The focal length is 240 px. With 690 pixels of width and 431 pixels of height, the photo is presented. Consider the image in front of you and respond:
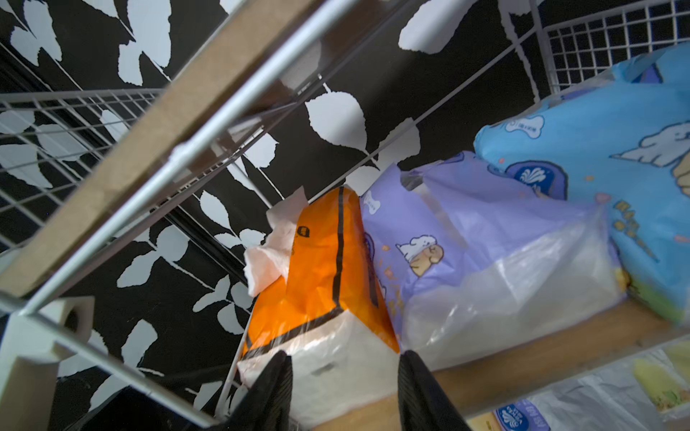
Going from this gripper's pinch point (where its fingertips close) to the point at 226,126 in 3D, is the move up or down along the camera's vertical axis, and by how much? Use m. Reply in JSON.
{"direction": "up", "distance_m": 0.073}

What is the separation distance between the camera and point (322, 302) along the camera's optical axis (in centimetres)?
12.6

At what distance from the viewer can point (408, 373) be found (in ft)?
0.257

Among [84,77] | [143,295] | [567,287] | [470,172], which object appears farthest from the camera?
[143,295]

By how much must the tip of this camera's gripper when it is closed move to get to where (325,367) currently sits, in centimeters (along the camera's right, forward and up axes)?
(-0.9, 2.9, -2.0)

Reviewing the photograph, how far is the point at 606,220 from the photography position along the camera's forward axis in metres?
0.099

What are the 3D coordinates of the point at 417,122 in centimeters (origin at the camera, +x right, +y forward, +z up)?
(10.6, 33.4, 12.8)

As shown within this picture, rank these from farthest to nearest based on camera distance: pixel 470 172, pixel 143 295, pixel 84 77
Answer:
pixel 143 295, pixel 84 77, pixel 470 172

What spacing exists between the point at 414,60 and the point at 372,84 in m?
0.056

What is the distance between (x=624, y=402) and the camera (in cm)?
20.4

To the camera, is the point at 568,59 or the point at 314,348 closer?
the point at 314,348

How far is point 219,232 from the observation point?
0.634m

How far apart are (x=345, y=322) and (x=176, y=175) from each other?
0.091 meters

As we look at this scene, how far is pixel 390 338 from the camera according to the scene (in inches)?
4.81

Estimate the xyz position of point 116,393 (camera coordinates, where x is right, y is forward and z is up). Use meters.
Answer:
(-0.172, 0.184, -0.122)

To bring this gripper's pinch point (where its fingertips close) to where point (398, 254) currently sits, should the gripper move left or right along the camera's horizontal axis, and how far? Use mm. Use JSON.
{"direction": "right", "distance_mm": 33}

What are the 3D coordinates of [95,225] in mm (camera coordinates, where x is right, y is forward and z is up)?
(-72, 70, -1)

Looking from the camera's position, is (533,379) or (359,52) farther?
(359,52)

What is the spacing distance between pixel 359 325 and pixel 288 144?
354 mm

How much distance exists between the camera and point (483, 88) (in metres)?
0.289

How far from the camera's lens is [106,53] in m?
0.404

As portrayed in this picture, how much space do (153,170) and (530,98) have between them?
0.370m

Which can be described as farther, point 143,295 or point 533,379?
point 143,295

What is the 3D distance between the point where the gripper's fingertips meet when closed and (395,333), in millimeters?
41

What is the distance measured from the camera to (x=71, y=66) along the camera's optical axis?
445mm

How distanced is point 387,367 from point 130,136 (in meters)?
0.136

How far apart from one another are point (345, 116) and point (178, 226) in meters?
0.525
